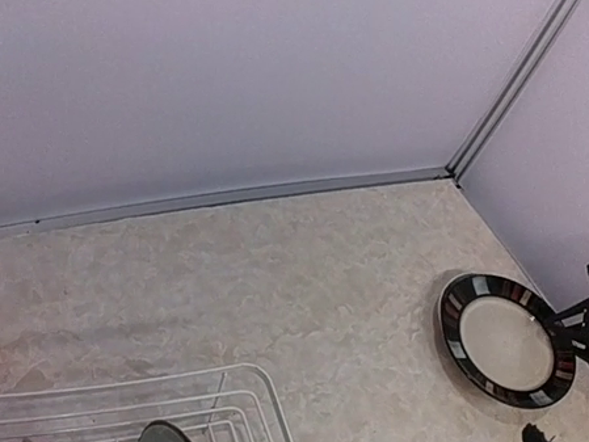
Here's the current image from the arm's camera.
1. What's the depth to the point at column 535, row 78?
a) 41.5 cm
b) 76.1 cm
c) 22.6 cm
b
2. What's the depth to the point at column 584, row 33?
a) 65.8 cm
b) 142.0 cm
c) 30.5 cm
a
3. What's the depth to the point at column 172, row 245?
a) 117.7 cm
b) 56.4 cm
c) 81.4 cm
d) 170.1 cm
b
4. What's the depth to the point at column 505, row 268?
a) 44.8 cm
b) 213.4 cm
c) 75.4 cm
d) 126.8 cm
c
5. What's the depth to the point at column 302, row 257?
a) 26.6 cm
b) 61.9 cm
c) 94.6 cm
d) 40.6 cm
b
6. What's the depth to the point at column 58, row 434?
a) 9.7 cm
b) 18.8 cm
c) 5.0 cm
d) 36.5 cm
d
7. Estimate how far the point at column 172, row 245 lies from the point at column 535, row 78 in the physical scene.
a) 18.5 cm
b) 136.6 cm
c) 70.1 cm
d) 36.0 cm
c
